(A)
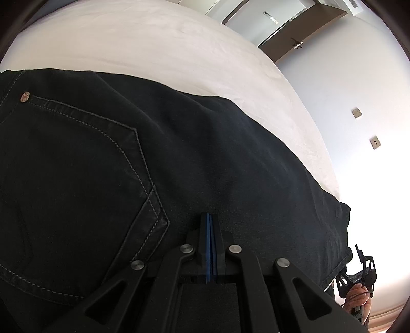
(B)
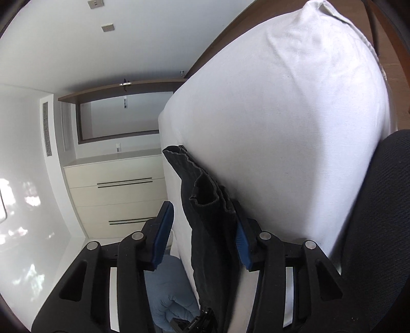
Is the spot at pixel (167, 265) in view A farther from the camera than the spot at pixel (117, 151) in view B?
nope
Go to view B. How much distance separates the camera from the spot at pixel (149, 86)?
about 2279 mm
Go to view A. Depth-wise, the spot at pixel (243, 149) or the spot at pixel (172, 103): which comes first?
the spot at pixel (172, 103)
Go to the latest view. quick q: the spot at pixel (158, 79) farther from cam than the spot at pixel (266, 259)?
yep
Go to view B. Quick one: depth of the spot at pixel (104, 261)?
about 59 mm
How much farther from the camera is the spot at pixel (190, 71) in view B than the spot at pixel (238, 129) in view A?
2037 mm
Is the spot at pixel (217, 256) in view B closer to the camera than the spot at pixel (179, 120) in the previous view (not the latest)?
yep
